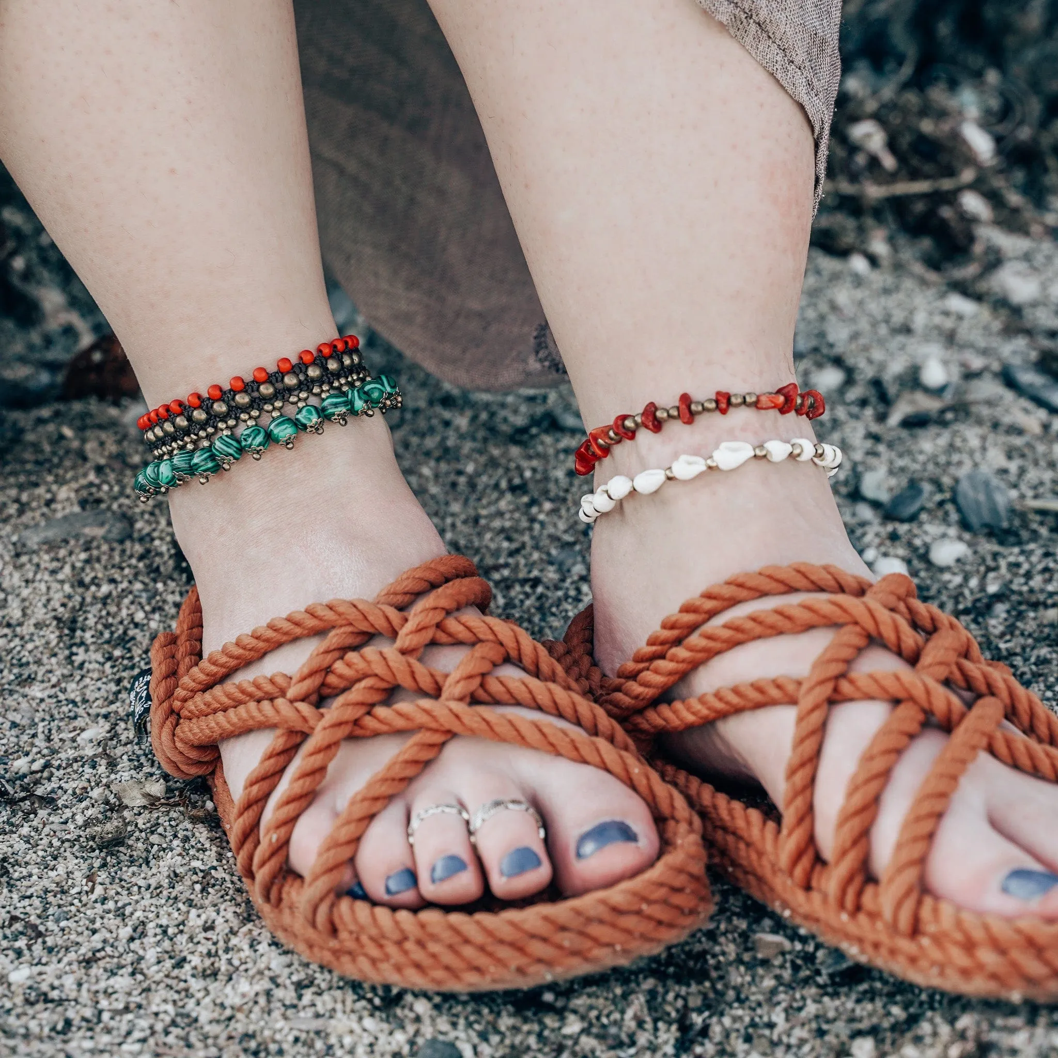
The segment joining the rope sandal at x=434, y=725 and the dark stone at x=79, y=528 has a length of 0.207 m.
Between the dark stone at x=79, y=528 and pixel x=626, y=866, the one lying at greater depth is the dark stone at x=79, y=528.
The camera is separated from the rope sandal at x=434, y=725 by 0.424 m.
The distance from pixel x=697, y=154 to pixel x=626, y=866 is 0.198 m.
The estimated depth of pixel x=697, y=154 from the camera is 0.446 m.
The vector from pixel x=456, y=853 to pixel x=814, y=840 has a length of 0.092 m.
